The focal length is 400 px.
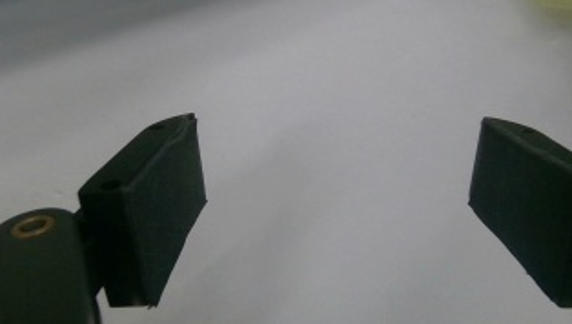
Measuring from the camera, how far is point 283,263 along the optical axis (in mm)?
162

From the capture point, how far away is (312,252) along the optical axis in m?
0.168

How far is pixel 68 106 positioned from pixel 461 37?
249 millimetres

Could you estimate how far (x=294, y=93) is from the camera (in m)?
0.207

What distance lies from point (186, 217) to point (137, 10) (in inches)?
5.96

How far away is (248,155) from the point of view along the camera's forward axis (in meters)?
0.182

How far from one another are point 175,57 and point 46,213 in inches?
5.42

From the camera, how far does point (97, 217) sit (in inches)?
2.91

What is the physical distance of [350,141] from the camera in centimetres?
20.2

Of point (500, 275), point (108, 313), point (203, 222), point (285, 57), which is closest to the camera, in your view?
point (108, 313)

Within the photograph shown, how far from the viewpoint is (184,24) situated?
0.209m

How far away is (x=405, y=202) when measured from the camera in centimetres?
19.2

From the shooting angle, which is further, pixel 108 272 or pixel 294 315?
pixel 294 315

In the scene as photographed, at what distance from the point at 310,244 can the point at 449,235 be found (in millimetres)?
72

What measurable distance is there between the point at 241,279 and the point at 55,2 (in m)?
0.159

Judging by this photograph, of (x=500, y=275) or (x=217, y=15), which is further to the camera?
(x=217, y=15)

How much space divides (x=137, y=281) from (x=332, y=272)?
0.337ft

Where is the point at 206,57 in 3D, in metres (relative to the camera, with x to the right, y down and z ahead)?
(-0.040, -0.054, 0.203)

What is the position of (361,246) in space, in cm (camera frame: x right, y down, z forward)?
(3.4, 3.8, 17.5)

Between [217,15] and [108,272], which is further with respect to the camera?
[217,15]

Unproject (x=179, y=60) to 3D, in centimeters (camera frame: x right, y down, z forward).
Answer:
(-5.3, -5.0, 19.7)

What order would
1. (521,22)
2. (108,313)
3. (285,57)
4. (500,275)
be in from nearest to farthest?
1. (108,313)
2. (500,275)
3. (285,57)
4. (521,22)

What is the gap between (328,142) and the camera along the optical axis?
7.77 inches
